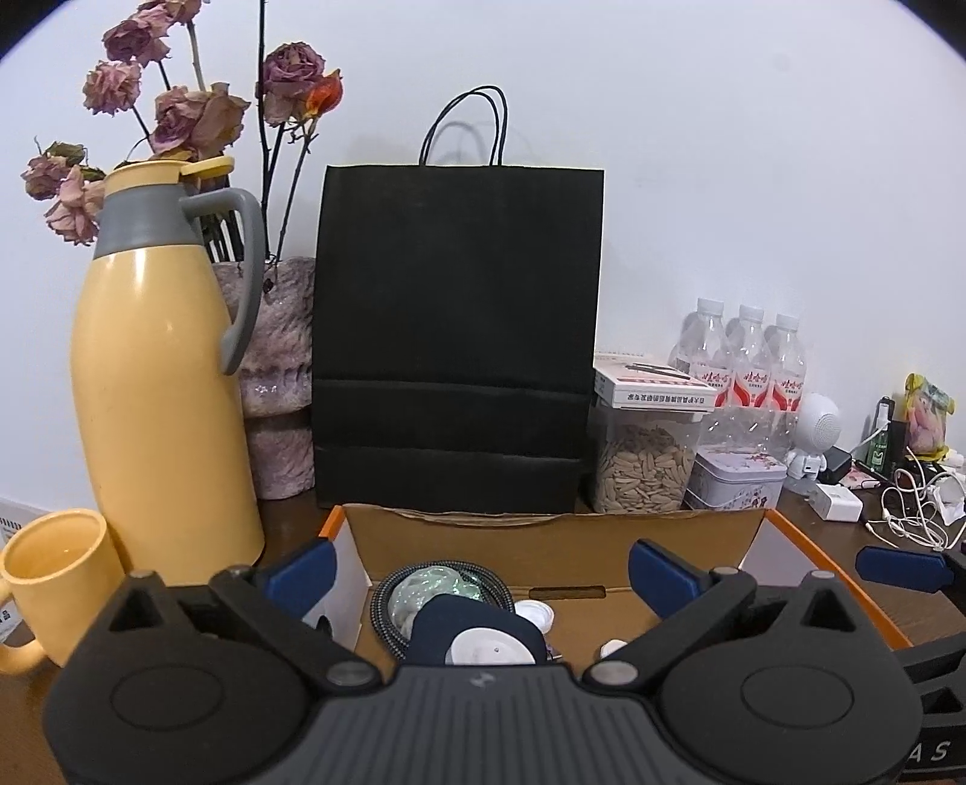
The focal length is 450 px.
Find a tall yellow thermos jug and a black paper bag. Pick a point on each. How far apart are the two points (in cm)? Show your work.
Tall yellow thermos jug: at (156, 345), depth ~ 22.2 cm
Black paper bag: at (457, 279), depth ~ 36.7 cm
Difference across the image ~ 19.9 cm
Depth difference = 36.7 - 22.2 = 14.5 cm
Total distance = sqrt(difference across the image**2 + depth difference**2) = sqrt(19.9**2 + 14.5**2) = 24.6 cm
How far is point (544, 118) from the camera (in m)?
0.41
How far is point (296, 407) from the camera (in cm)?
39.5
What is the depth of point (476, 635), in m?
0.19
